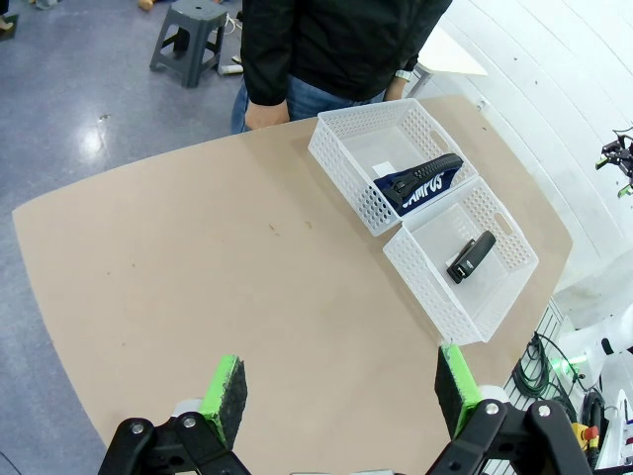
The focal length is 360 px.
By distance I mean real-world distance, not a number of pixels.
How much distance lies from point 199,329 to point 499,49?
204.5cm

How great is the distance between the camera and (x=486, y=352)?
545 mm

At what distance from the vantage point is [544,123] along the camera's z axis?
1604mm

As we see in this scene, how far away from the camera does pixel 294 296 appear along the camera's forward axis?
0.452m

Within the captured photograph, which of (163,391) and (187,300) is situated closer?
(163,391)

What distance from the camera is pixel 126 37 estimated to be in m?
1.774

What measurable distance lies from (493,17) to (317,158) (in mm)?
1759

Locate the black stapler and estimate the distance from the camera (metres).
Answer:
(471, 256), 0.571 metres

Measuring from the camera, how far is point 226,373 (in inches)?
4.55

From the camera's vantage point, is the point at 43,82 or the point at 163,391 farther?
the point at 43,82

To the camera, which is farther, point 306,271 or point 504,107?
point 504,107

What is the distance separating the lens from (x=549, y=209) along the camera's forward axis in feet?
3.002

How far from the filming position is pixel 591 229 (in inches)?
62.91

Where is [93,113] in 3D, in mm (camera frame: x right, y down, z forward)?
(-1094, -634, 1447)

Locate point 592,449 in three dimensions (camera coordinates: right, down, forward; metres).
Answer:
(0.807, 0.604, 0.681)

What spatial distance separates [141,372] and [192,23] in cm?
167.7

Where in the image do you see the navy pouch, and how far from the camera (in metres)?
(420, 184), 0.545 metres

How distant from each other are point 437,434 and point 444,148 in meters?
0.533

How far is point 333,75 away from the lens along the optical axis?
0.683 meters
